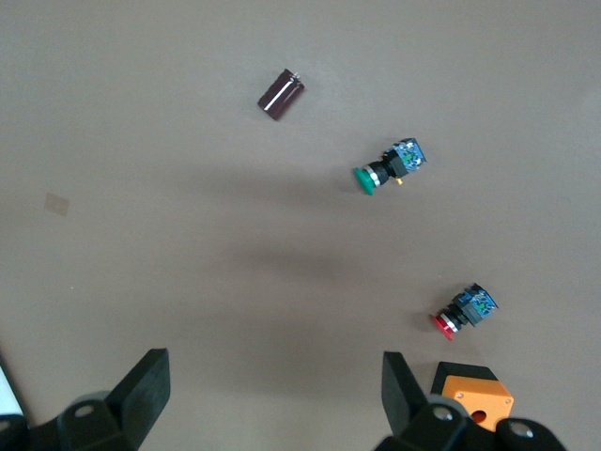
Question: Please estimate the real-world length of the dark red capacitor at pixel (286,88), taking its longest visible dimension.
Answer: 5.1 cm

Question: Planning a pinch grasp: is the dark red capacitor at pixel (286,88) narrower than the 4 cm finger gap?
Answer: Yes

